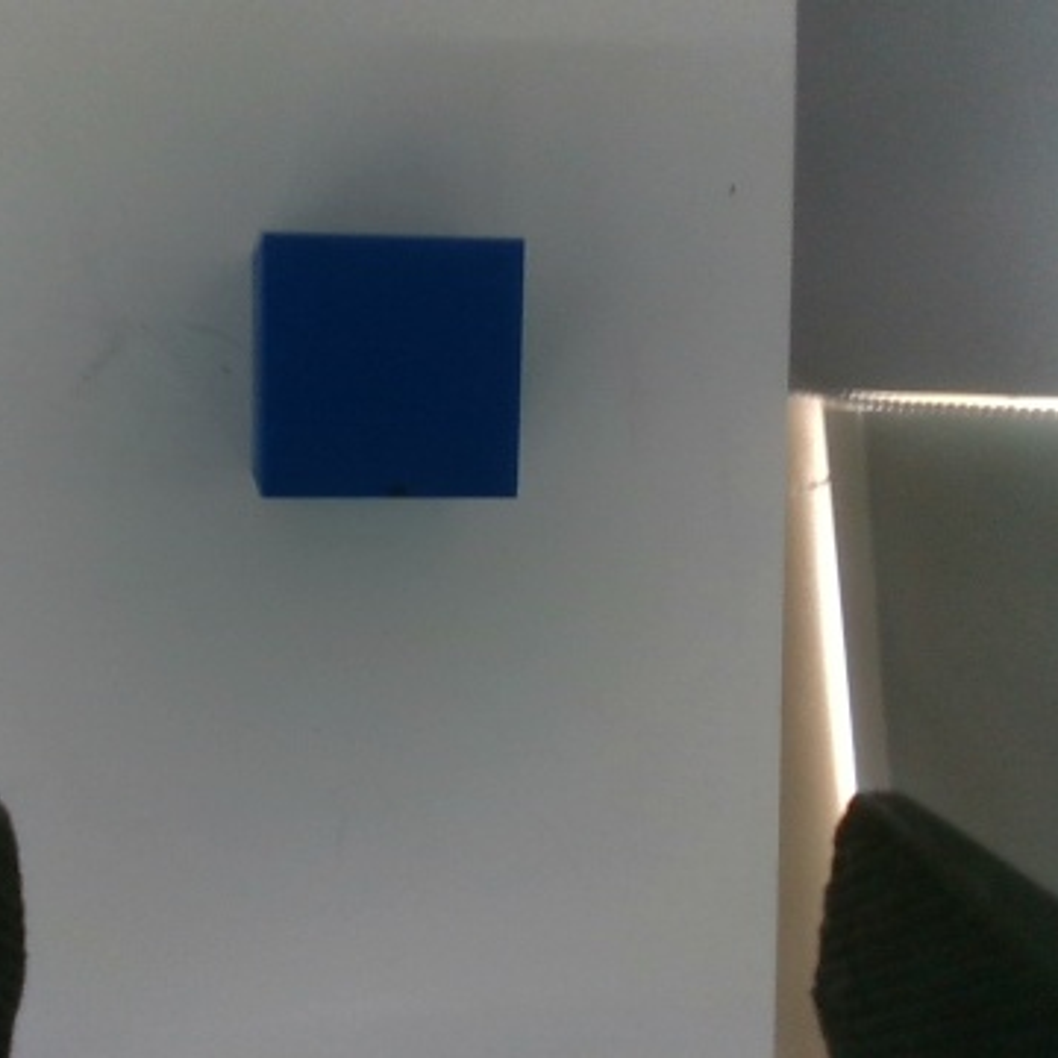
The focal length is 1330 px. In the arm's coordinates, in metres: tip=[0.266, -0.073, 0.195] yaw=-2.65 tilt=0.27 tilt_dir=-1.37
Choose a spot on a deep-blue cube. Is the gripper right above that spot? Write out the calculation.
Deep-blue cube: pixel (392, 310)
Where the gripper would land: (322, 588)
Gap right in the image ≈ 0.009 m
Gap up in the image ≈ 0.060 m
Image right, in the arm's axes = (cos(yaw), sin(yaw)) = (cos(-2.65), sin(-2.65)) = (-0.882, -0.472)
Image up, in the arm's axes = (-sin(yaw), cos(yaw)) = (0.472, -0.882)
Move = gap right · image right + gap up · image up = 0.009 · (-0.882, -0.472) + 0.060 · (0.472, -0.882) = (0.020, -0.057) m
Goal = tip + move = (0.266, -0.073) + (0.020, -0.057) = (0.286, -0.130) m
Distance to move = √(0.020² + (-0.057)²) = 0.060 m
Lined up (within 0.02 m)? 0.060 ≥ 0.02, so no
